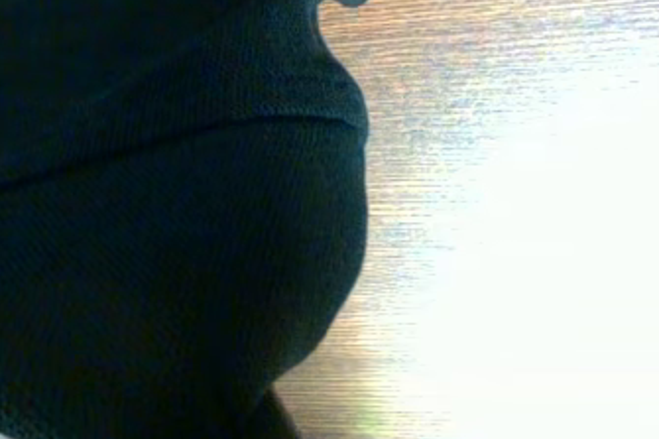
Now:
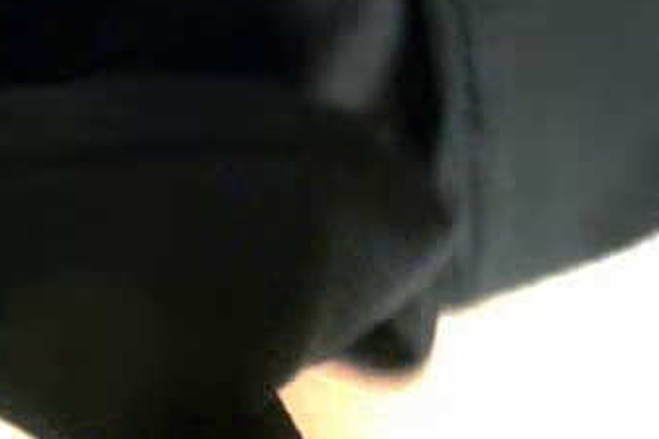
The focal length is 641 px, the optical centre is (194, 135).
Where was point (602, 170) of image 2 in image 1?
out of view
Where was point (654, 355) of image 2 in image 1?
[572, 23]
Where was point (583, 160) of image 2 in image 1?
out of view
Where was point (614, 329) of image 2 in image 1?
[543, 3]
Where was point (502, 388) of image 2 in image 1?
[470, 69]
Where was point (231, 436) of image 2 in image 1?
on the gripper
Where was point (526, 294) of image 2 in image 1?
out of view
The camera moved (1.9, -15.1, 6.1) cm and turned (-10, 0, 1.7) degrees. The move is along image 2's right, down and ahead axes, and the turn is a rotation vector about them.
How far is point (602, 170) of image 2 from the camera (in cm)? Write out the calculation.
Same point in image 1: out of view, so can't triangulate
Estimated depth ≈ 14.3 cm
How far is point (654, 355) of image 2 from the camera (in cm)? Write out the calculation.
Same point in image 1: (572, 23)
Lens distortion: small
Corrected for the turn = (572, 23) rotated by (10, 0, -1.7) degrees = (585, -109)
Shift in y = -109 - 355 = -464 px
Pixels from centre = -109 - 135 = -244 px
Depth = (focal length × move down - pixels from centre × move ahead) / shift = (641 × (-15.1) - (-244) × 6.1) / (-464) = (-9679.1 - (-1488.4)) / (-464) = -8190.7 / (-464) = 17.7 cm
